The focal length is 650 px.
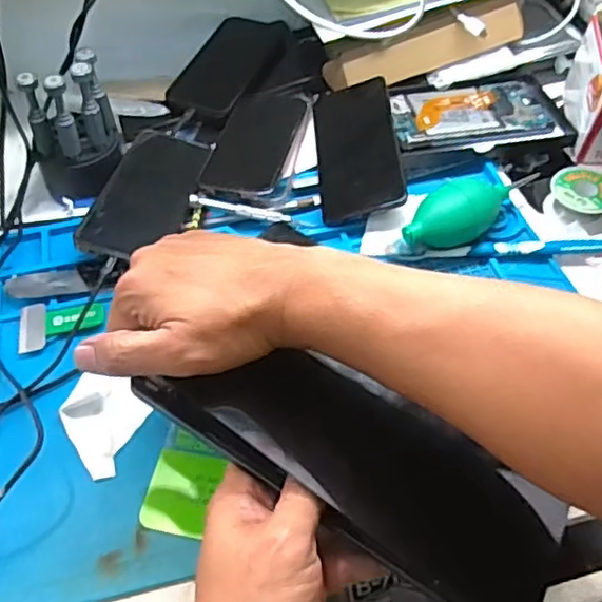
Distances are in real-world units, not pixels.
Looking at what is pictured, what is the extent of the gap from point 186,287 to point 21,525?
7.88 inches

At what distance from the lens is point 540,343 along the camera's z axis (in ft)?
0.994

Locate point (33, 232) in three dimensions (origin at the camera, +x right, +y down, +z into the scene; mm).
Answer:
(-236, -61, 566)

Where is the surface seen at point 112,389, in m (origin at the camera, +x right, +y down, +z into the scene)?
(-0.137, 0.064, 0.472)

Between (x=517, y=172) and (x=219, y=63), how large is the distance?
1.081ft

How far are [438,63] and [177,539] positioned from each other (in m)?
0.512

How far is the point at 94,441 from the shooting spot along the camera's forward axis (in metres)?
0.451

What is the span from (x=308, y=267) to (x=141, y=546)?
0.207 metres

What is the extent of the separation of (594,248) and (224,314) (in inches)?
13.14

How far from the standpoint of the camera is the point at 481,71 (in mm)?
661

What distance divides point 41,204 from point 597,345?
49.7cm

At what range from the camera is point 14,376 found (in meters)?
0.475

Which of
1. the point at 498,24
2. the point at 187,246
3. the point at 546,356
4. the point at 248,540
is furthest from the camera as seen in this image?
the point at 498,24

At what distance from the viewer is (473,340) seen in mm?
316

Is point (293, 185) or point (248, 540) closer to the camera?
point (248, 540)

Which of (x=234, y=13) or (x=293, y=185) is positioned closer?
(x=293, y=185)

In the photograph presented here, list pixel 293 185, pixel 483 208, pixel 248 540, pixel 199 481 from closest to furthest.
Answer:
pixel 248 540, pixel 199 481, pixel 483 208, pixel 293 185

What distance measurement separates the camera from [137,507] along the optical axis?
0.426 metres

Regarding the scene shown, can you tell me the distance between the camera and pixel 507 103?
639mm

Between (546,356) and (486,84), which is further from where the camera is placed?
(486,84)

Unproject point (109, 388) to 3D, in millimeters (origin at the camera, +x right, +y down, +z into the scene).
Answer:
(-139, 63, 472)

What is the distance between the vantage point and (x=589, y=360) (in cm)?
29.1

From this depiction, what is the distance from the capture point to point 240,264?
365 mm
